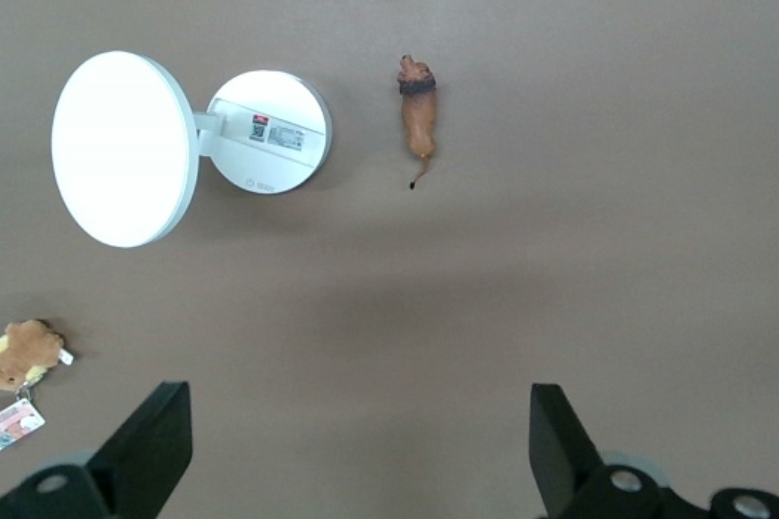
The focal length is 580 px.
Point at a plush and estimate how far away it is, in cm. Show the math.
Location: (18, 359)
Edges: (3, 336), (41, 376)
Apparent span = sqrt((41 - 3)^2 + (376 - 336)^2) = 55 px
True span: about 5.6 cm
Distance = focal length * true span / apparent span = 580 * 5.6 / 55 = 59.1 cm
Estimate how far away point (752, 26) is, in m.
0.55
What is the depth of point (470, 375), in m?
0.61
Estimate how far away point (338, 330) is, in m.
0.61
